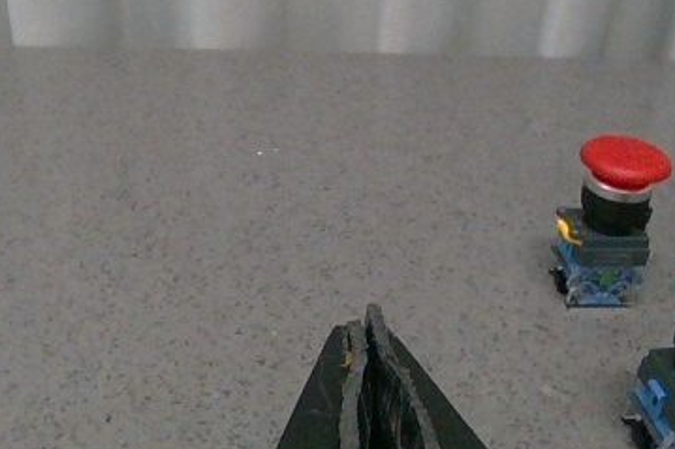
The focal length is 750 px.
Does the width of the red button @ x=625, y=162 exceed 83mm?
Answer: no
